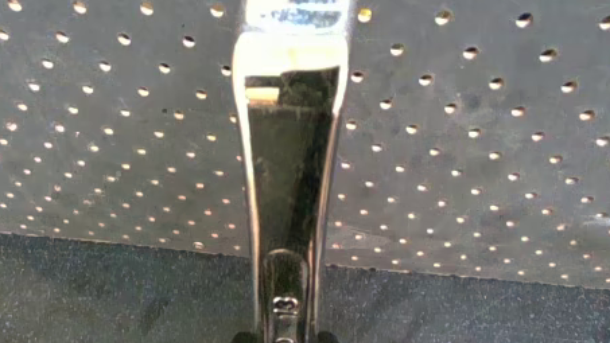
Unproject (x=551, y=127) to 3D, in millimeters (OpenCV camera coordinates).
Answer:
(99, -18, 185)

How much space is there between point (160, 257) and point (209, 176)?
102 millimetres

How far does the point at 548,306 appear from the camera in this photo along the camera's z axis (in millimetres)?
284

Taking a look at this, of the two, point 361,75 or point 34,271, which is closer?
point 361,75

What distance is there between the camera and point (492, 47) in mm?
158

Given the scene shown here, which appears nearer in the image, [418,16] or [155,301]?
[418,16]

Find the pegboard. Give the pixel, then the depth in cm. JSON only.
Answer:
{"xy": [498, 133], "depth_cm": 19.0}

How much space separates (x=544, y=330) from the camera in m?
0.276

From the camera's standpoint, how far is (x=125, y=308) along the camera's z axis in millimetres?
279

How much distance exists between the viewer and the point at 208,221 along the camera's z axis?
0.270 meters

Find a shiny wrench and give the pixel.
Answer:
(290, 159)

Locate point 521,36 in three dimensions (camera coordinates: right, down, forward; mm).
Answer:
(72, -45, 154)

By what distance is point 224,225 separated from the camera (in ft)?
0.889

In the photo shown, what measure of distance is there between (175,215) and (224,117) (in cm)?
9.8

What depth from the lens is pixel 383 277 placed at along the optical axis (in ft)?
0.968

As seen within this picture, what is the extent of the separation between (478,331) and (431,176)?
0.403ft

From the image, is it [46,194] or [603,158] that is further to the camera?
[46,194]

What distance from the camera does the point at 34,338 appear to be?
0.266 m

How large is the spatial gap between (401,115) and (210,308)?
7.08 inches
